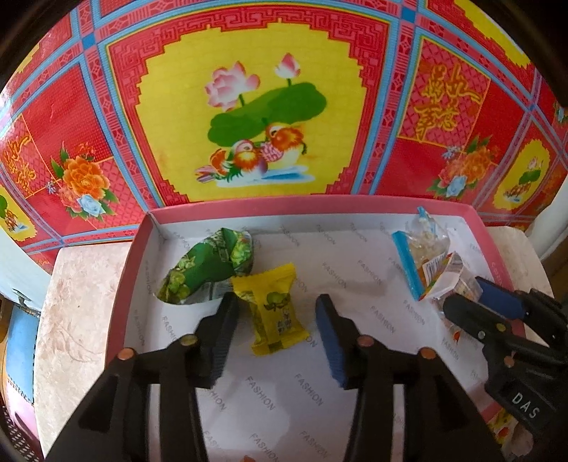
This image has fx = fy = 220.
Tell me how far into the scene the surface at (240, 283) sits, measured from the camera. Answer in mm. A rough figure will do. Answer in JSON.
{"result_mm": 105}
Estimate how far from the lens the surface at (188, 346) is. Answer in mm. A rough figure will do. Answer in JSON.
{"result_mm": 70}
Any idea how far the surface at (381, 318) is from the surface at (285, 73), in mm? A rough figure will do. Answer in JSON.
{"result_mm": 144}
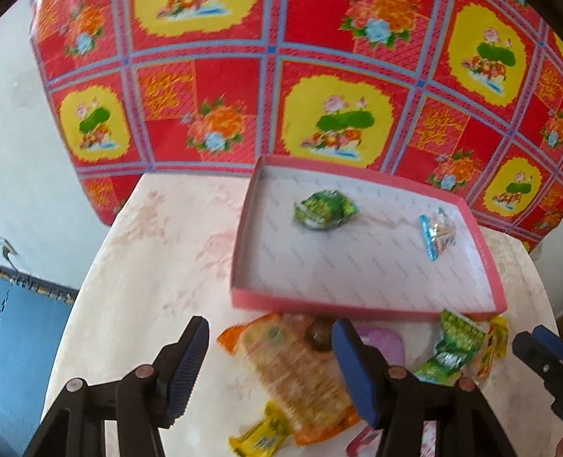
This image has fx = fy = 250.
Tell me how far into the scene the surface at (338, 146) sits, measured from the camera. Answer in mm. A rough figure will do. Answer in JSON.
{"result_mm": 264}
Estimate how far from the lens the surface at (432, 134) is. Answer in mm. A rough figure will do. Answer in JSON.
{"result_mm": 235}
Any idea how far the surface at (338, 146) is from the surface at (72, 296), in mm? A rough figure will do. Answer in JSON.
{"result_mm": 998}
